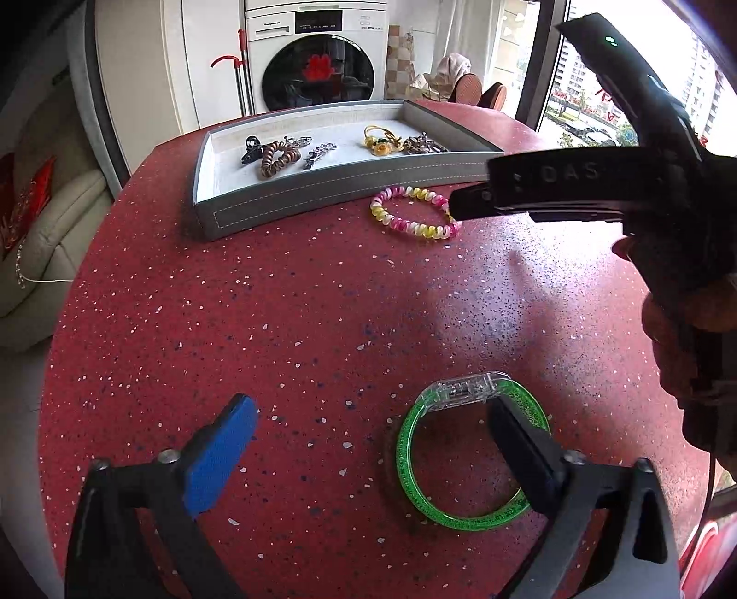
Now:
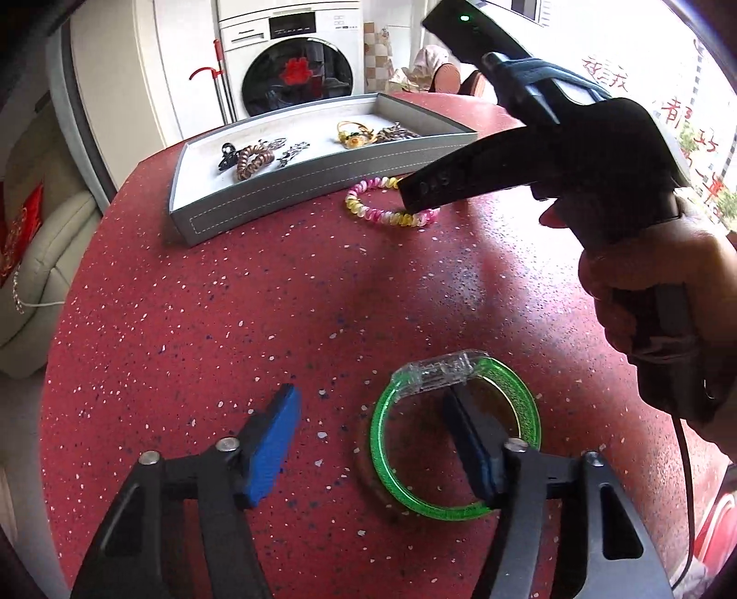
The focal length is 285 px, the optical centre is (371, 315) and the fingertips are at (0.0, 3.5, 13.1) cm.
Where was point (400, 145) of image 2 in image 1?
[428, 158]
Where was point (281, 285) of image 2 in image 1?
[308, 291]
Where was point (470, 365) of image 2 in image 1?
[492, 386]
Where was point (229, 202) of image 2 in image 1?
[255, 199]
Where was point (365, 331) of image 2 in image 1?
[392, 345]
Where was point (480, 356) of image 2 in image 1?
[502, 378]
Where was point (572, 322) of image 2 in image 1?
[583, 348]
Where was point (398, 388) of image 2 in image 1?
[427, 404]
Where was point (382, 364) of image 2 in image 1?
[408, 379]
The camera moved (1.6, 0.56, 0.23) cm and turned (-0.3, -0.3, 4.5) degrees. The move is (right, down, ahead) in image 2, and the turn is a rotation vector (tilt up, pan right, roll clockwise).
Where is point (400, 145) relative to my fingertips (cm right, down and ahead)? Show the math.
Same point in image 1: (428, 158)
Lens distortion: too large to triangulate
Estimated depth ≈ 20.8 cm
Right of the camera ≈ 2.4 cm
Down from the camera ≈ -14.3 cm
From the fingertips = (right, down, depth) − fingertips = (2.4, -14.3, 20.8) − (0.0, 3.5, 13.1) = (2.4, -17.8, 7.7) cm
Would the fingertips close on that exact spot? no
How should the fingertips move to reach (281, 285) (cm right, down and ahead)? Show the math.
Same point in image 1: (308, 291)
Lens distortion: too large to triangulate
Estimated depth ≈ 16.3 cm
Right of the camera ≈ -5.4 cm
Down from the camera ≈ -1.7 cm
From the fingertips = (right, down, depth) − fingertips = (-5.4, -1.7, 16.3) − (0.0, 3.5, 13.1) = (-5.4, -5.2, 3.2) cm
Would the fingertips close on that exact spot? no
